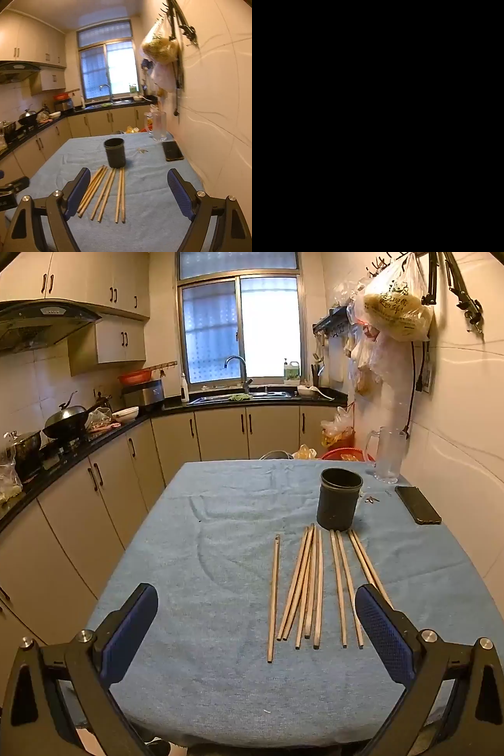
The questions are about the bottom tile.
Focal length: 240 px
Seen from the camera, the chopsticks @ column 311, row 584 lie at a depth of 33.0 cm.
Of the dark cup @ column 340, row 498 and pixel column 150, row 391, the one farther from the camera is pixel column 150, row 391.
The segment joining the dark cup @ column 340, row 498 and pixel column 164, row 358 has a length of 218.7 cm.
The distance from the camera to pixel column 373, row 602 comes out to 9.0 cm.
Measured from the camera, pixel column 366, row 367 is 90.9 cm away.
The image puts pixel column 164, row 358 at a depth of 181.1 cm.
